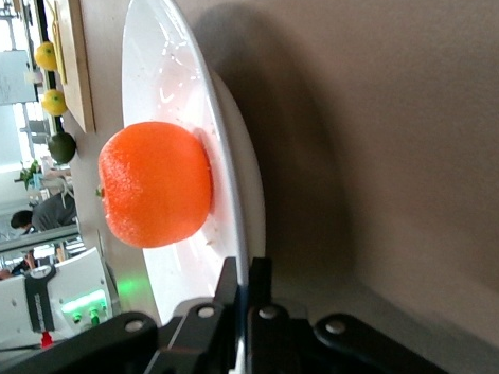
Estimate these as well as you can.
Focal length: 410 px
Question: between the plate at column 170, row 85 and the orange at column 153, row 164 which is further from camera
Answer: That would be the plate.

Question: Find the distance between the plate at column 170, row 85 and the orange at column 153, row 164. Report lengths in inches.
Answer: Estimated: 2.5 inches.

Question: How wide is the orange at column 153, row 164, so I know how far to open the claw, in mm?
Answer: I'd estimate 56 millimeters.

